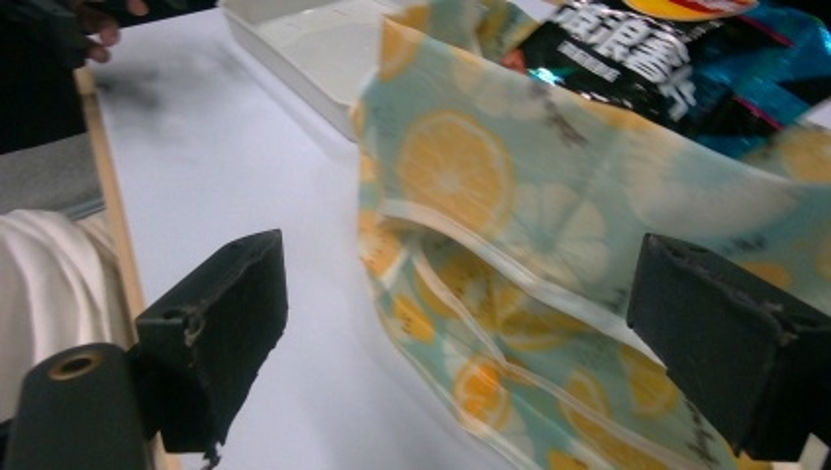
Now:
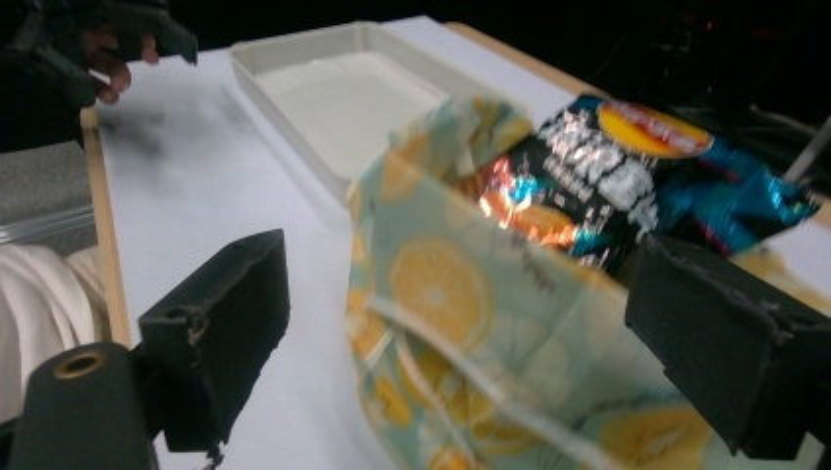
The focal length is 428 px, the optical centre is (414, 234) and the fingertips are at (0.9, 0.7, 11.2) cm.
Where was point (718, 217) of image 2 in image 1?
[766, 89]
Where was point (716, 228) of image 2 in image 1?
[764, 102]
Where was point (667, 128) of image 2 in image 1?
out of view
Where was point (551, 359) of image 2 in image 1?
[585, 227]
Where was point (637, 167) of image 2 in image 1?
[669, 35]
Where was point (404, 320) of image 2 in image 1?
[418, 218]
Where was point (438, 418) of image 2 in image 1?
[463, 324]
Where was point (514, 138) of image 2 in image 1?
[526, 32]
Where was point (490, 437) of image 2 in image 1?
[521, 334]
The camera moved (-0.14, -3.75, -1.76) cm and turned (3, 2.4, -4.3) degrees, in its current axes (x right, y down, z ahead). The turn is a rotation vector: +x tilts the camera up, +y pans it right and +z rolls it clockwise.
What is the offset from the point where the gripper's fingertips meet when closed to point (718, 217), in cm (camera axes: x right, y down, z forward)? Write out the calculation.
Same point in image 1: (766, 89)
Lens distortion: small
Without the rotation = (766, 89) rotated by (-3, -2.4, 4.3) degrees = (741, 143)
Shift in y = 143 - 217 = -74 px
Pixels from centre = 143 - 234 = -91 px
Depth = (focal length * move down - pixels from centre * move ahead) / shift = (428 * (-3.75) - (-91) * (-1.76)) / (-74) = (-1605 - 160.16) / (-74) = -1765.16 / (-74) = 23.9 cm
Right of the camera: about 17.2 cm
Down from the camera: about -1.0 cm
From the fingertips = (right, down, depth) - fingertips = (17.2, -1.0, 23.9) - (0.9, 0.7, 11.2) = (16.3, -1.7, 12.7) cm
Would closing now pinch that exact spot? no
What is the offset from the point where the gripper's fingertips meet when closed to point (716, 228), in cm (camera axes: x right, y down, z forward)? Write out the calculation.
Same point in image 1: (764, 102)
Lens distortion: small
Without the rotation = (764, 102) rotated by (-3, -2.4, 4.3) degrees = (738, 155)
Shift in y = 155 - 228 = -73 px
Pixels from centre = 155 - 234 = -79 px
Depth = (focal length * move down - pixels from centre * move ahead) / shift = (428 * (-3.75) - (-79) * (-1.76)) / (-73) = (-1605 - 139.04) / (-73) = -1744.04 / (-73) = 23.9 cm
Right of the camera: about 17.1 cm
Down from the camera: about -0.4 cm
From the fingertips = (right, down, depth) - fingertips = (17.1, -0.4, 23.9) - (0.9, 0.7, 11.2) = (16.2, -1.1, 12.7) cm
Would closing now pinch that exact spot? no
